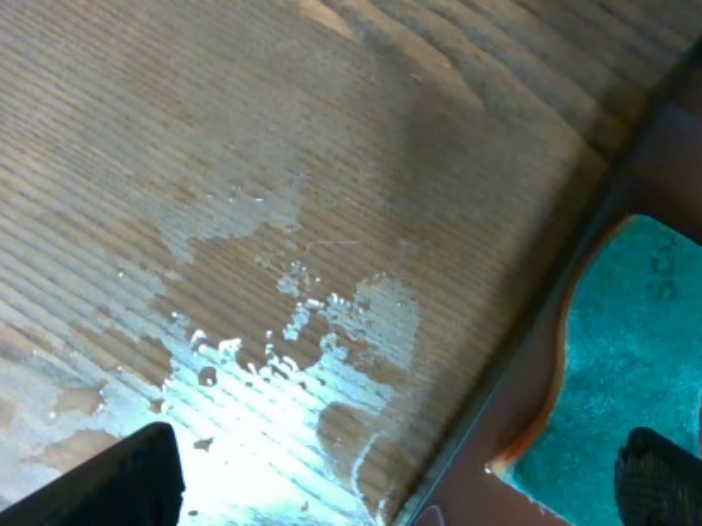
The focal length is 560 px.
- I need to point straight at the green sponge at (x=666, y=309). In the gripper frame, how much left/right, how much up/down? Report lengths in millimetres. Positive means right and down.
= +99, +35
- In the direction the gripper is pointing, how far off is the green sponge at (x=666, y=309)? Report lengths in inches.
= 4.2
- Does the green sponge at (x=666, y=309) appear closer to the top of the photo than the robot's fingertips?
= yes
